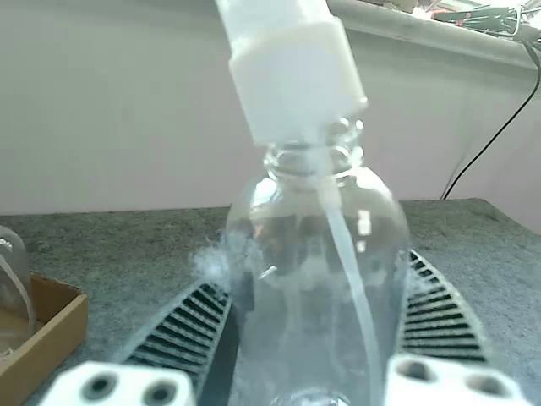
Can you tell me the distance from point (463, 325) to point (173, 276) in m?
0.308

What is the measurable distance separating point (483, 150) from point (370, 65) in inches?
11.86

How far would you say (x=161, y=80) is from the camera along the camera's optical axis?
391 millimetres

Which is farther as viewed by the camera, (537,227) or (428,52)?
(537,227)

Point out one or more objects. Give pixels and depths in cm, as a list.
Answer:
- upright spray bottle [313,255]: 9.6 cm

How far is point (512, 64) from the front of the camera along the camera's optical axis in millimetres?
575

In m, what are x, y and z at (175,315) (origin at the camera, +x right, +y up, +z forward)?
(-0.025, -0.030, 0.100)

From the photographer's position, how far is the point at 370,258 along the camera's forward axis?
0.096 meters

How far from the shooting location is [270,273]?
3.99 inches

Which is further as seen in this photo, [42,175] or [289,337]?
[42,175]

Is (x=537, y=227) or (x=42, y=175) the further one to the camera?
(x=537, y=227)

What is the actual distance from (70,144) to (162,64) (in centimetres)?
12.2

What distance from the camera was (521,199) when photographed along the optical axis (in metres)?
0.774

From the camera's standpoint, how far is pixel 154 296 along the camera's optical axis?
1.087 ft

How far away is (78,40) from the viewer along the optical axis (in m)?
0.345

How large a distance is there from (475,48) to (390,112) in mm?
138

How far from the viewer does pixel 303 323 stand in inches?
4.06

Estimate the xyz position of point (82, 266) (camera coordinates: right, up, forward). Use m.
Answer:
(-0.171, -0.059, 0.349)
